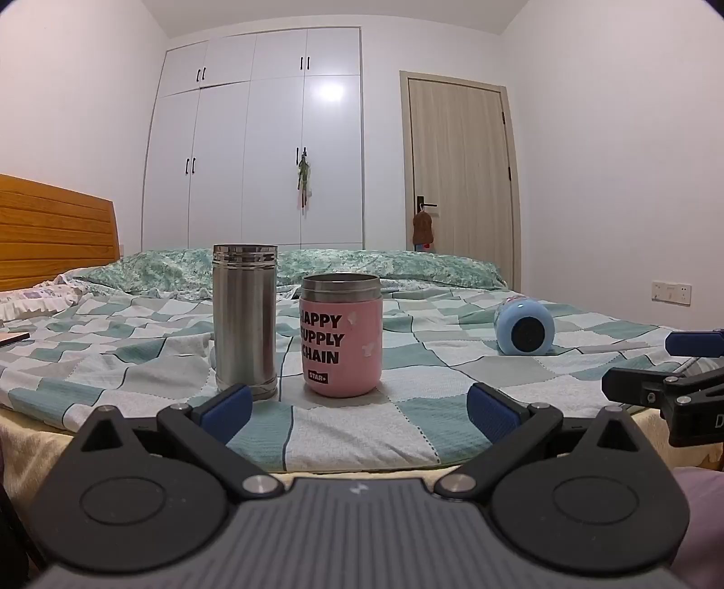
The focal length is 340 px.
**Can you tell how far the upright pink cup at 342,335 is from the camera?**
About 0.299 m.

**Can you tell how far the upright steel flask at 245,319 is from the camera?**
About 0.294 m.

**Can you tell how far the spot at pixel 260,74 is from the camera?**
About 2.114 m.

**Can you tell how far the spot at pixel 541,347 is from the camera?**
About 0.388 m.

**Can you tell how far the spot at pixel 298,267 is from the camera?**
About 1.178 m.

